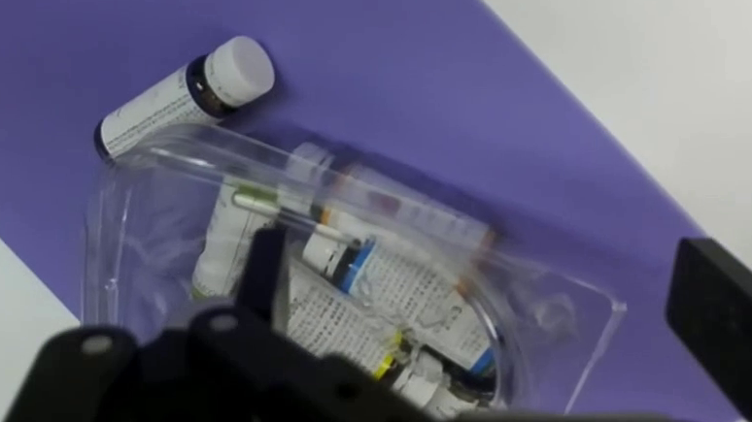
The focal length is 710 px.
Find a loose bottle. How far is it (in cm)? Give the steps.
Pixel: (187, 95)
Endpoints: (168, 75), (195, 123)
Apparent span = sqrt((195 - 168)^2 + (123 - 75)^2) = 55 px
Real span ≈ 2.0 cm
Depth = focal length * real span / apparent span = 710 * 2.0 / 55 = 25.8 cm
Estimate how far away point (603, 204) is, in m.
0.232
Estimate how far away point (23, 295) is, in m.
0.377
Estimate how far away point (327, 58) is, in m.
0.251
